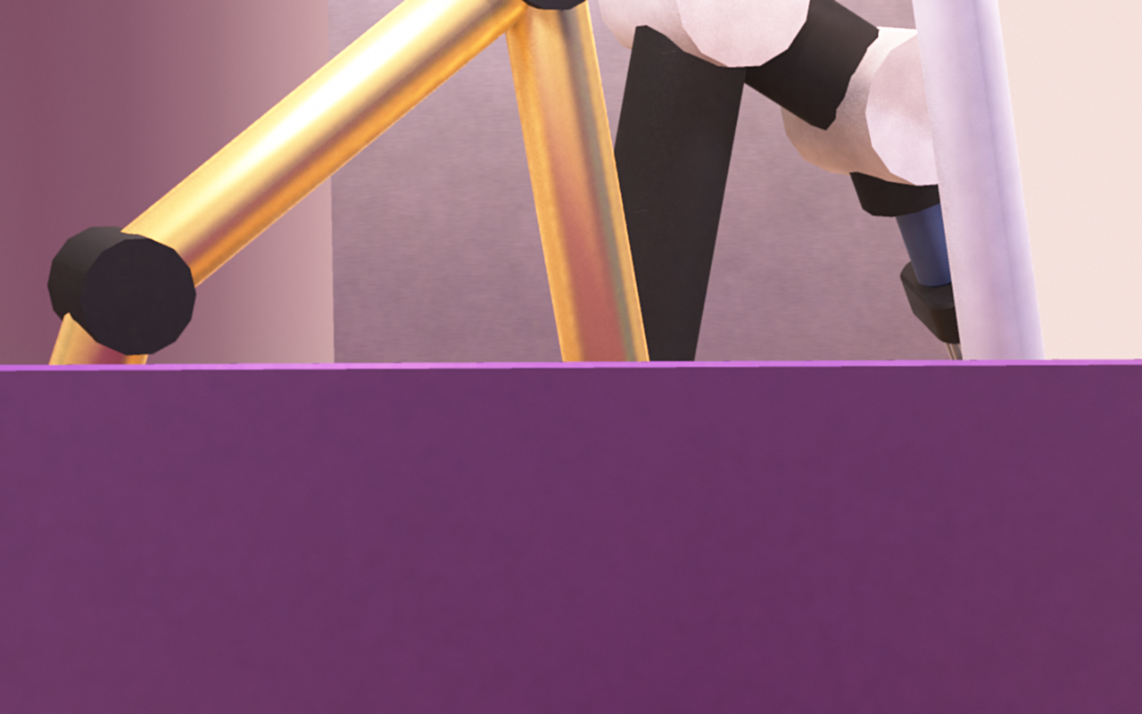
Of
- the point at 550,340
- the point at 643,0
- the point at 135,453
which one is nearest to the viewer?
the point at 135,453

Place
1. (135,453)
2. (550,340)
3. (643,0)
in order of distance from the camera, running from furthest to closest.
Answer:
(550,340), (643,0), (135,453)

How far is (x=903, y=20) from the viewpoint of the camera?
3.50 meters

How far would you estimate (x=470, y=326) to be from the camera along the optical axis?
3.55 meters

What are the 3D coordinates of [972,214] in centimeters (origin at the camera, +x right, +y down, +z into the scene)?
(26.3, -9.3, 234.6)

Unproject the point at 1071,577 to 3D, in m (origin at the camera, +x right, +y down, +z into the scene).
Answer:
(0.262, 0.115, 1.867)

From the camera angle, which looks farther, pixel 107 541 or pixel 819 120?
pixel 819 120

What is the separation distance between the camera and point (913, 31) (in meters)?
2.53

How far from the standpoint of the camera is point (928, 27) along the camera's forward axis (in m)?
2.32

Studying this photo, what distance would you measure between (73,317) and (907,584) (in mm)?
547

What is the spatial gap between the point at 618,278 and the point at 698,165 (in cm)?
26.9

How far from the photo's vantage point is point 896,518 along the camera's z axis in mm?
1864

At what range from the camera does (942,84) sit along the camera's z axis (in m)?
2.33

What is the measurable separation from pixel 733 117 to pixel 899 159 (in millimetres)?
120

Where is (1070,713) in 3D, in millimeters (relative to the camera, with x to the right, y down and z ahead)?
(262, 187, 1878)

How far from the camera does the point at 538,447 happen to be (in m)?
1.86

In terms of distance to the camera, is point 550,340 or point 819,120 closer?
point 819,120

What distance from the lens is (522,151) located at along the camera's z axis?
3.53 meters

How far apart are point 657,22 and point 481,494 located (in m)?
0.70

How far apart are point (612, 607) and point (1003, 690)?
0.21 m

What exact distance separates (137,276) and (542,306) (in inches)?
58.06

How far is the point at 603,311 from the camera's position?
2242mm

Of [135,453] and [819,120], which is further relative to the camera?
[819,120]
